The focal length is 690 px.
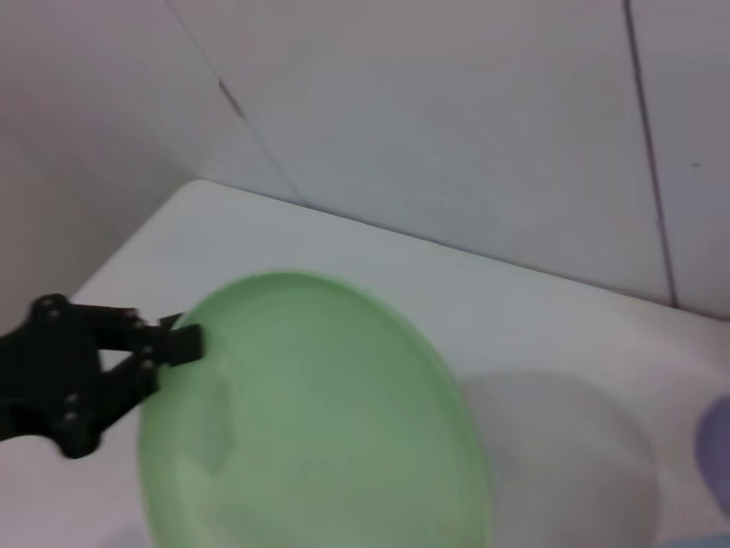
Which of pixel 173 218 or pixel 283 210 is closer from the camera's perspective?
pixel 283 210

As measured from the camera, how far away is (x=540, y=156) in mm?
447

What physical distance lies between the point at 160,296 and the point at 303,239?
0.173m

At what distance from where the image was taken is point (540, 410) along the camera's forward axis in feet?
1.562

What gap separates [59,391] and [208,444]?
0.080 metres

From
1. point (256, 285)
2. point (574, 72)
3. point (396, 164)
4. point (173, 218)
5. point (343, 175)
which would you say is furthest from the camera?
point (173, 218)

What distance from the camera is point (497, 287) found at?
564 mm

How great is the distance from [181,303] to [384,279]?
234mm

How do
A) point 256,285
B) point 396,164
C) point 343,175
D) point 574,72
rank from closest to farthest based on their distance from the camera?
point 256,285
point 574,72
point 396,164
point 343,175

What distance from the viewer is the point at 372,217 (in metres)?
0.667

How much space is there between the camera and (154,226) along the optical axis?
2.777ft

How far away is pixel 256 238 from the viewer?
2.441 feet

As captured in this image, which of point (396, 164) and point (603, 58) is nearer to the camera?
point (603, 58)

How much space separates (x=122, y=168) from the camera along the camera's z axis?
1.035m

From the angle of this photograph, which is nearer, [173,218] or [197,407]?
[197,407]

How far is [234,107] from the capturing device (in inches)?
25.68

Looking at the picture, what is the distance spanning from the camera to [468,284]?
1.897 ft

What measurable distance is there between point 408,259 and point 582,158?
231mm

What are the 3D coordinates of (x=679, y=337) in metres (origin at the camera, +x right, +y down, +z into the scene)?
(0.208, 0.042, 0.473)

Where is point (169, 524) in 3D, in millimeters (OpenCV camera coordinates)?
(-102, 125, 351)

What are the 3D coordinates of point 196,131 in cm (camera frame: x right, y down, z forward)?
(-19.1, -15.6, 75.3)

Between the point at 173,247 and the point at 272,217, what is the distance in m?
0.129

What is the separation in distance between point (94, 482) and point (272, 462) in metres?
0.345
